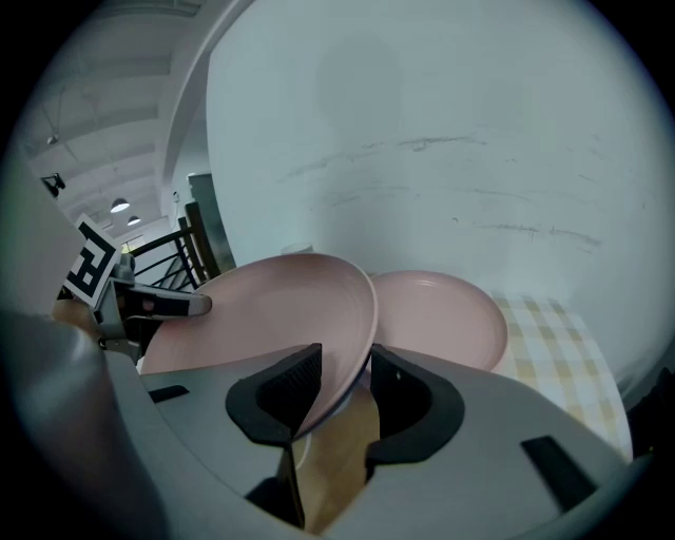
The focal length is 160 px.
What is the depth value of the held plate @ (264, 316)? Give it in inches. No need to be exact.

7in.

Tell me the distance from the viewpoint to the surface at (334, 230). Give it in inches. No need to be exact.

16in.

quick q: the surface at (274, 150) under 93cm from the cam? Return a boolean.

True

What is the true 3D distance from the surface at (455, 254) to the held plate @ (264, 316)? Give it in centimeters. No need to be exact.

35cm.

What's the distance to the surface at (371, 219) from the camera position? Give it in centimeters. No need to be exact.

35cm.

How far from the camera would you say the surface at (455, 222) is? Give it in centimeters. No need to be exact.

26cm.

